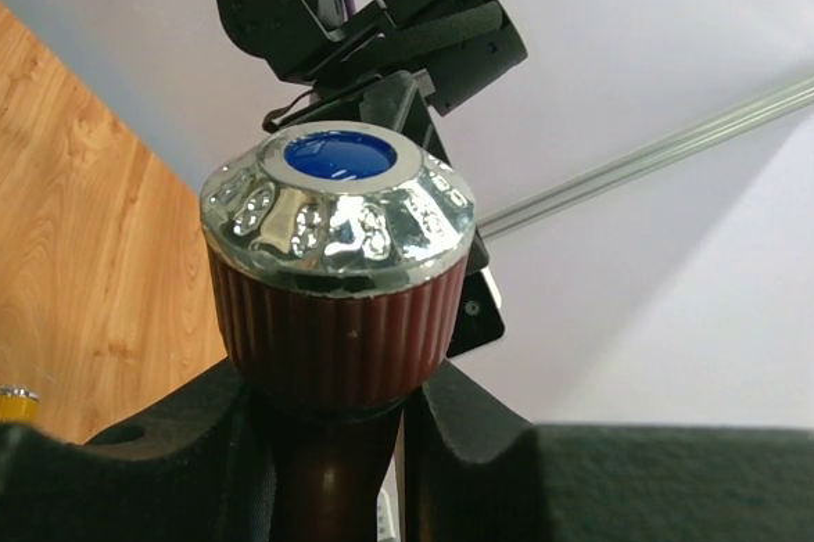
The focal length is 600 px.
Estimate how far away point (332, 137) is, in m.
0.09
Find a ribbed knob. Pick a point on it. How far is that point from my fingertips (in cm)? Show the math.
Where the fingertips would meet: at (345, 326), depth: about 14.9 cm
Ribbed knob: at (336, 210), depth: about 7.2 cm
Ahead = object depth - fingertip depth = 7.2 - 14.9 = -7.7 cm
Right of the fingertips: about 0.2 cm
Down from the fingertips: about -2.4 cm
Straight-line distance = sqrt(ahead^2 + right^2 + down^2) = sqrt((-7.7)^2 + 0.2^2 + (-2.4)^2) = 8.1 cm
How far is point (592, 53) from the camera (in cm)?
83.9
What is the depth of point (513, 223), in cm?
103.5
